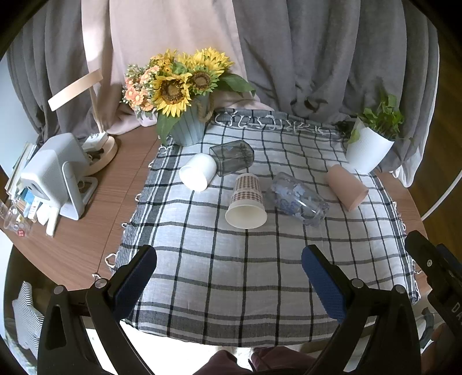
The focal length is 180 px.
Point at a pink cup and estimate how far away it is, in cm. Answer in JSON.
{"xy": [346, 187], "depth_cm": 34.6}
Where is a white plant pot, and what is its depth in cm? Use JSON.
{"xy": [368, 150], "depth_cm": 38.7}
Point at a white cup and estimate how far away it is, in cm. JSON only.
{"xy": [198, 172], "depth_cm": 35.7}
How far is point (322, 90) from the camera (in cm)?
42.2
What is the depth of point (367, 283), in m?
0.255
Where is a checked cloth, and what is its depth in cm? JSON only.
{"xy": [231, 274], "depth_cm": 28.9}
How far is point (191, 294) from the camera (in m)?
0.264
